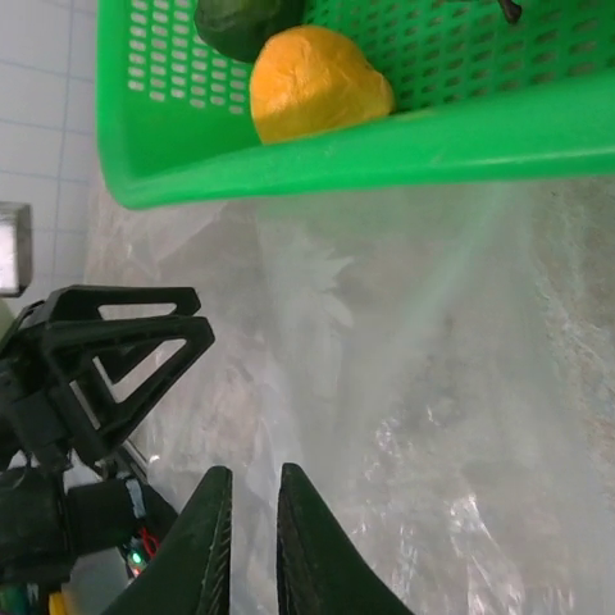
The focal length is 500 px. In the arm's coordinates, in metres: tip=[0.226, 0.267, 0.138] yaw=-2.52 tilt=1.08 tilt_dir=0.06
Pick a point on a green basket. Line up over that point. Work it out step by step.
Green basket: pixel (541, 96)
Where the gripper would land: (585, 420)
Error right in the image ≈ 0.038 m (as if seen from straight overhead; perspective puts the point's pixel left of the landing spot)
Error up in the image ≈ 0.069 m
Image right, in the arm's axes = (cos(yaw), sin(yaw)) = (cos(-2.52), sin(-2.52)) = (-0.813, -0.582)
Image up, in the arm's axes = (-sin(yaw), cos(yaw)) = (0.582, -0.813)
Move = error right · image right + error up · image up = 0.038 · (-0.813, -0.582) + 0.069 · (0.582, -0.813) = (0.009, -0.078) m
Target = tip + move = (0.226, 0.267) + (0.009, -0.078) = (0.235, 0.189) m
Distance to move = √(0.009² + (-0.078)²) = 0.079 m
Lined up already (within 0.02 m)? 0.079 ≥ 0.02, so no
